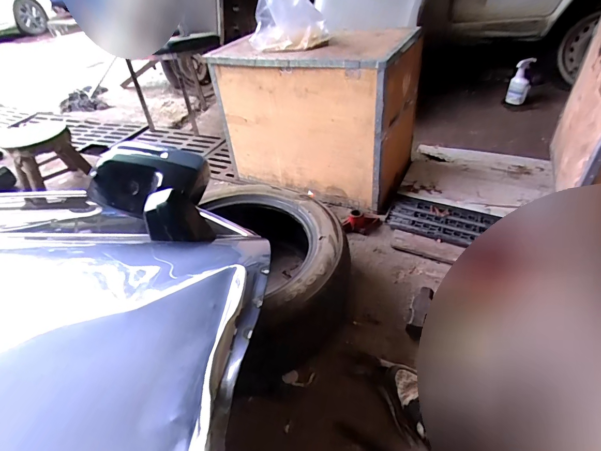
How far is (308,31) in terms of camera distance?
111.4cm

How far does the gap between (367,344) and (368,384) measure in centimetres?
11.1

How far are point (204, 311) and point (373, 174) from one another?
875mm

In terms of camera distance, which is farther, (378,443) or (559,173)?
(559,173)

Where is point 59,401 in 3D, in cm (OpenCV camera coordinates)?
(-26.4, 19.3, 38.5)

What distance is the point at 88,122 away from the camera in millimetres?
2342

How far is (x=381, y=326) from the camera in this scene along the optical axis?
935mm

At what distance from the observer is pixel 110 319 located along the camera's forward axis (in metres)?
0.452

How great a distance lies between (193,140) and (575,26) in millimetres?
1961

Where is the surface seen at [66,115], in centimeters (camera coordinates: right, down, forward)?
(-160.2, -75.2, 240.8)

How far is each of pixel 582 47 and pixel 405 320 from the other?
5.702 ft

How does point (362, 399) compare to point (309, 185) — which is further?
point (309, 185)

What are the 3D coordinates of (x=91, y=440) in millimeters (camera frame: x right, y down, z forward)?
(-214, 220, 361)

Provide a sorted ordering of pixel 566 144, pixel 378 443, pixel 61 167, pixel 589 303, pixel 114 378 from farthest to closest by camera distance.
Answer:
pixel 61 167 > pixel 566 144 > pixel 589 303 > pixel 378 443 > pixel 114 378

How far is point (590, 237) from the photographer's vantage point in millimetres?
865

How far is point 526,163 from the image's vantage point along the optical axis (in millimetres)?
1337

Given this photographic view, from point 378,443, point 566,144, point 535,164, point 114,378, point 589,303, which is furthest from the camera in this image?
point 535,164

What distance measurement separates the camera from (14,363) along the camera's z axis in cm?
41.2

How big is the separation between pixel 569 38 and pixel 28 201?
2491mm

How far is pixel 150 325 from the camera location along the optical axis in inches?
17.61

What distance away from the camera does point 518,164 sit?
4.390 ft

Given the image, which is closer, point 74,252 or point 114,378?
point 114,378

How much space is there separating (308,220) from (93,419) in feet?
2.285
